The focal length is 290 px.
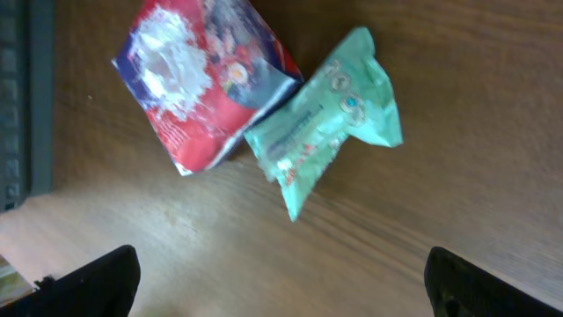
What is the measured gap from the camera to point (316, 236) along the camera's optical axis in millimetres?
243

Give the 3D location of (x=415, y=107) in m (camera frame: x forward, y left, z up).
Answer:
(0.193, -0.093, 0.034)

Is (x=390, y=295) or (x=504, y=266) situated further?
(x=390, y=295)

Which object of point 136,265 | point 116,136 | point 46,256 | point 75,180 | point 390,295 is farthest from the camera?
point 46,256

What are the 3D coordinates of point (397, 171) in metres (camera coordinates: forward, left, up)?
(0.205, -0.085, -0.010)

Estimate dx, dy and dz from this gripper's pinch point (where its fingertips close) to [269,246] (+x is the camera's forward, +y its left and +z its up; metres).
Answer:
(0.173, 0.009, -0.048)

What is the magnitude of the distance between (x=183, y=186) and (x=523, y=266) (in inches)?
11.52

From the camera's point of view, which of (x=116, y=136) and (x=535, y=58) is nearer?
(x=535, y=58)

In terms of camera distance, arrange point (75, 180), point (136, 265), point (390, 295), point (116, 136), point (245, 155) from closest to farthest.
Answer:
point (136, 265), point (390, 295), point (245, 155), point (116, 136), point (75, 180)

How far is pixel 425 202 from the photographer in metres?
0.20

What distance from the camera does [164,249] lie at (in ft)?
1.12

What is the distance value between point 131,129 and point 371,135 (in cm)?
28.9

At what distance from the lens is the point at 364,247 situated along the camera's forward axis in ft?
0.74

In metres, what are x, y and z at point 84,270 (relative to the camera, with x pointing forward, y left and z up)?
(0.074, 0.051, -0.030)

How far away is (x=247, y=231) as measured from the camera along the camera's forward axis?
277 mm

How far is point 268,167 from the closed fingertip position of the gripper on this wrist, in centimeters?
12.1

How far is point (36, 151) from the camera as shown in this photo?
41.9 centimetres

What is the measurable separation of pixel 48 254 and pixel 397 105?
1.973 ft

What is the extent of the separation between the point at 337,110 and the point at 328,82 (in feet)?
0.07

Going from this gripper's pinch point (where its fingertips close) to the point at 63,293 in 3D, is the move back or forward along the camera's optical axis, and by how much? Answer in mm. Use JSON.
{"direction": "back", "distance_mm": 30}

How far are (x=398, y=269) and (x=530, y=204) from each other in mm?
95

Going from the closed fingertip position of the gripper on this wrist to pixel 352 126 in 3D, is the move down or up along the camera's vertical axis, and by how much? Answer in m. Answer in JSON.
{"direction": "up", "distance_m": 0.054}

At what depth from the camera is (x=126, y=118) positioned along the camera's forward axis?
1.122 ft

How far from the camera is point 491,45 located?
17.0 centimetres

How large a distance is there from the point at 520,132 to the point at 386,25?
0.11 meters

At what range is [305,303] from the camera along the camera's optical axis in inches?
10.14
